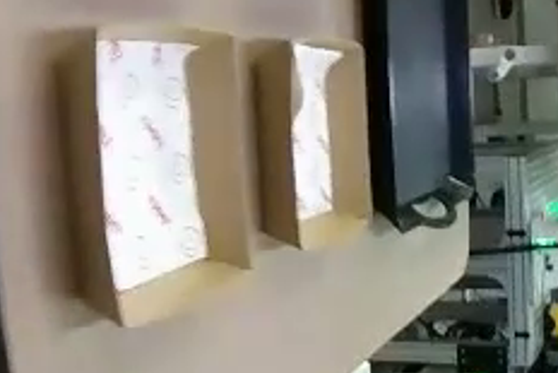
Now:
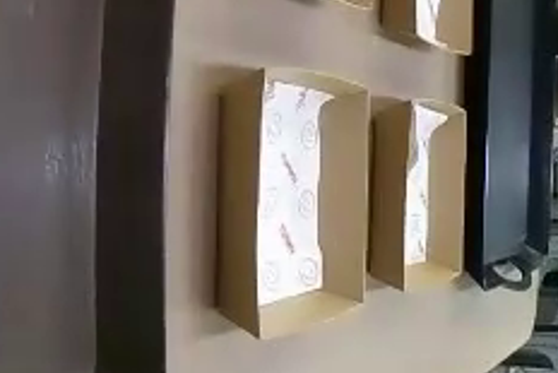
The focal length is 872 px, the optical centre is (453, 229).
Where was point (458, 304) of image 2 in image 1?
[373, 251]
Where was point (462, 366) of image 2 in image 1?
[388, 313]
